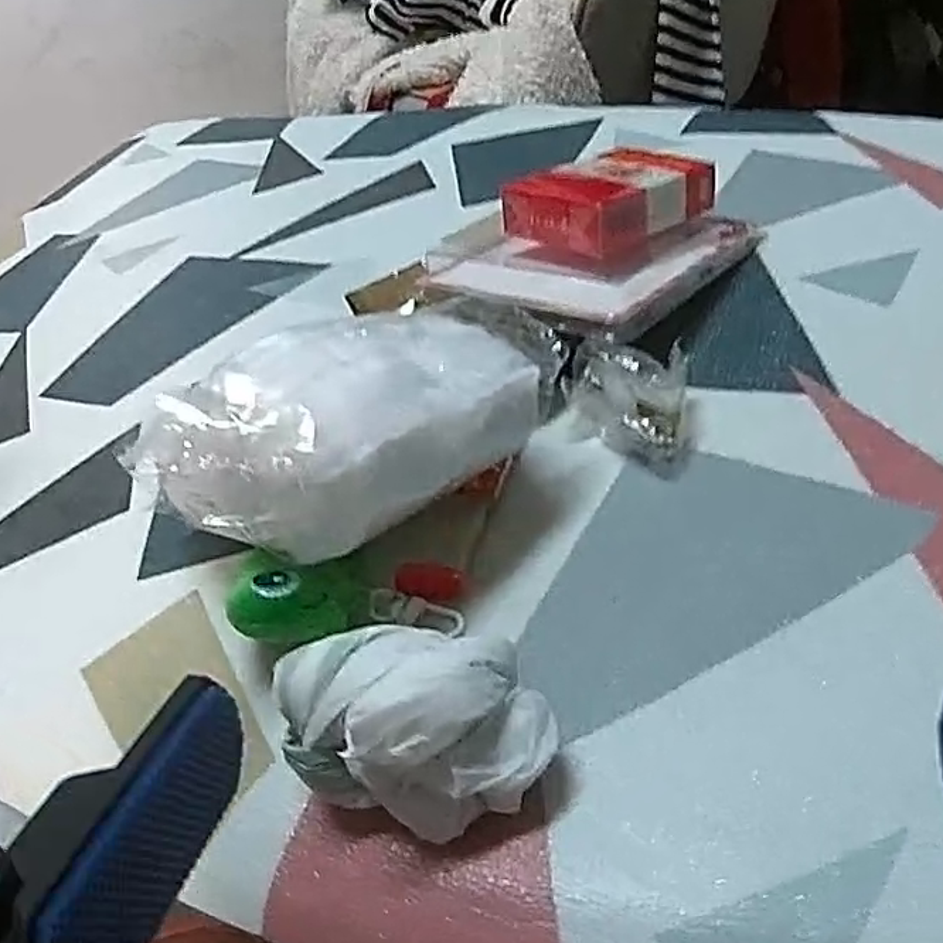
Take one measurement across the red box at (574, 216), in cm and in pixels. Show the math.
True size ≈ 8.8 cm
Edge pixels: (506, 229), (698, 194)
Size in the image = √((698 − 506)² + (229 − 194)²) = 195 px
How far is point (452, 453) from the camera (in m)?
0.245
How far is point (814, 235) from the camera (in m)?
0.427
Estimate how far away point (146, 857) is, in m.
0.080
